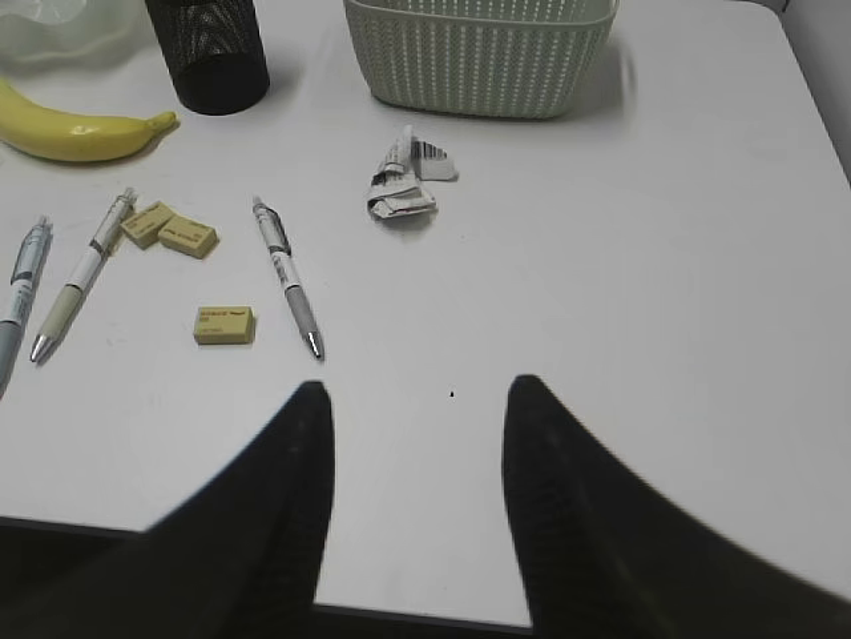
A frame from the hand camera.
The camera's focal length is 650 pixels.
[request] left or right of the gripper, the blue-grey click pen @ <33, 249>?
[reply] left
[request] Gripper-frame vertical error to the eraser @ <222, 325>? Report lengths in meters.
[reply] down by 0.099
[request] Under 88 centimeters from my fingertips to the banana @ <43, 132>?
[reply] Yes.
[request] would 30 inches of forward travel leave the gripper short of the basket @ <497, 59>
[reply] No.
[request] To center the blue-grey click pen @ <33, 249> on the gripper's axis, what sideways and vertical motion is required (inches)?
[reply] left by 9.6 / down by 2.9
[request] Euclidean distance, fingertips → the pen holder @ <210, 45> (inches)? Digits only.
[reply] 16.8
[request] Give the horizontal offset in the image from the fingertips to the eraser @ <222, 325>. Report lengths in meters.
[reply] left by 0.111
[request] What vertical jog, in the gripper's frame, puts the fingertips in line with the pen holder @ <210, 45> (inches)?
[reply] up by 1.6
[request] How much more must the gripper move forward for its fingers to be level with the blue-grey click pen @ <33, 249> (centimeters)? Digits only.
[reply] 30.3
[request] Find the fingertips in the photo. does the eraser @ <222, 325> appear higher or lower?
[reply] Higher.
